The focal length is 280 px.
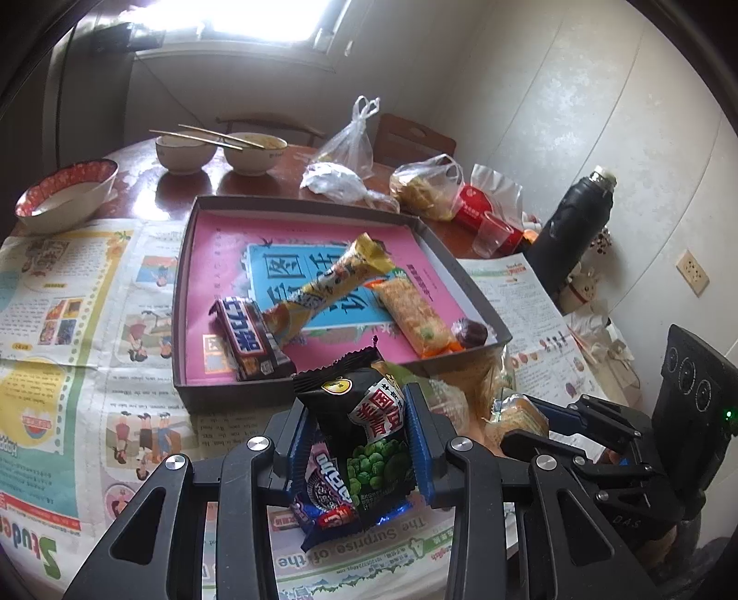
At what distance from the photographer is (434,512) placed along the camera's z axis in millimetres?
163

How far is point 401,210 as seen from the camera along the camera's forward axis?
518 millimetres

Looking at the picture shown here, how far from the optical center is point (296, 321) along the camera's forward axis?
0.199 meters

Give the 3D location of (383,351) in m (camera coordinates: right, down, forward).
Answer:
(0.017, 0.030, 0.241)

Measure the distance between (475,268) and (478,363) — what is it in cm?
24.1

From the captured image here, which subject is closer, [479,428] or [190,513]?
[190,513]

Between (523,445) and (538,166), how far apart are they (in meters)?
1.103

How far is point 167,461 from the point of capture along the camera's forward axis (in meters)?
0.062

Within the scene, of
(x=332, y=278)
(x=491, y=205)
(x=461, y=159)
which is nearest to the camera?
(x=332, y=278)

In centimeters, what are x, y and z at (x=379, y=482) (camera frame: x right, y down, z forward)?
(0.6, 6.0, 9.0)

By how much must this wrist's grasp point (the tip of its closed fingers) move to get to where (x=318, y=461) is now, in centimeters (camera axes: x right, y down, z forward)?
(-2.6, 4.8, 1.6)

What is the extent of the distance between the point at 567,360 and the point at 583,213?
0.270 metres

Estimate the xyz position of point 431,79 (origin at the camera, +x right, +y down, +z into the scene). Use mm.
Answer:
(349, -1204, 1050)

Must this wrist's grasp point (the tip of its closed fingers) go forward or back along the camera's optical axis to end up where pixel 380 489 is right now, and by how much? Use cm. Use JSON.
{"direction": "back", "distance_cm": 4.0}

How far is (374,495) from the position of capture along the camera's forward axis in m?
0.089

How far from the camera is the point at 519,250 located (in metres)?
0.581

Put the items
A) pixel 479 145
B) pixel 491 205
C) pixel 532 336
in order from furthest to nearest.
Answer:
pixel 479 145, pixel 491 205, pixel 532 336

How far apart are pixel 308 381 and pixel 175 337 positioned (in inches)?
4.32

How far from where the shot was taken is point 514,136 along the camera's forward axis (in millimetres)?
883

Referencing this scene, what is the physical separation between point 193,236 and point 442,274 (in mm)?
295

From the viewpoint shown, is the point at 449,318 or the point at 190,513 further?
the point at 449,318

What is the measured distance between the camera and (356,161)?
1.628 feet

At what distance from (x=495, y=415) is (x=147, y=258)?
327 mm

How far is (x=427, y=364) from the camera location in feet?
0.705

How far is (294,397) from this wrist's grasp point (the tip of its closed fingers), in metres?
0.068

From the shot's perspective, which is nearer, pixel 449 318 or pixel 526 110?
pixel 449 318

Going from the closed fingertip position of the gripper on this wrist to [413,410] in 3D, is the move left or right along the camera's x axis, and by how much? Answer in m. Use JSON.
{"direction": "right", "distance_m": 0.019}
